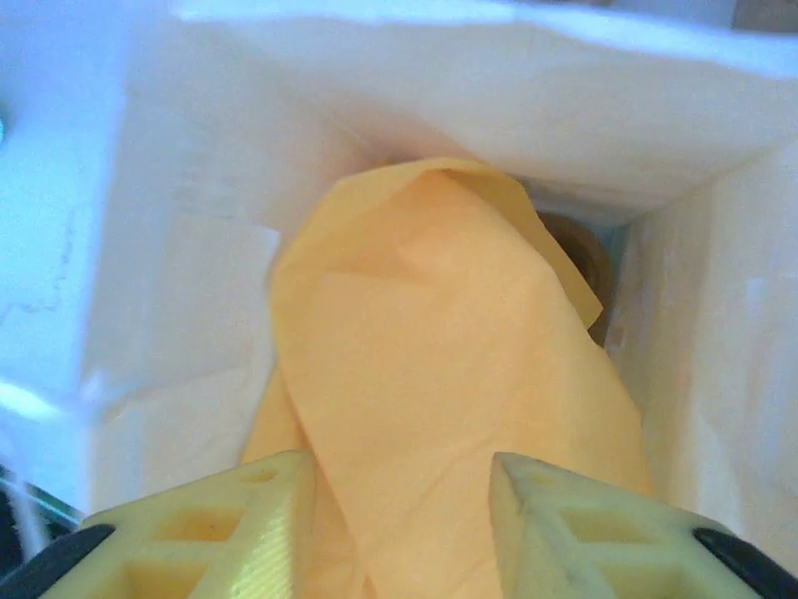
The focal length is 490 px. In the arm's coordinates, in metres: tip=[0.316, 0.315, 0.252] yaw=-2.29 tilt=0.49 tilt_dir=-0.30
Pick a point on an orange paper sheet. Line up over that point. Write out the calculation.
Orange paper sheet: at (437, 387)
Going straight down, the gripper lands at: (442, 403)
Error right in the image ≈ -0.003 m
Error up in the image ≈ 0.004 m
Image right, in the arm's axes = (cos(yaw), sin(yaw)) = (cos(-2.29), sin(-2.29)) = (-0.659, -0.752)
Image up, in the arm's axes = (-sin(yaw), cos(yaw)) = (0.752, -0.659)
Move = error right × image right + error up × image up = -0.003 × (-0.659, -0.752) + 0.004 × (0.752, -0.659) = (0.005, 0.000) m
Target = tip + move = (0.316, 0.315) + (0.005, 0.000) = (0.321, 0.315) m
Length of the move = √(0.005² + 0.000²) = 0.005 m
Lined up before the move (within 0.02 m)? 0.005 < 0.02, so yes
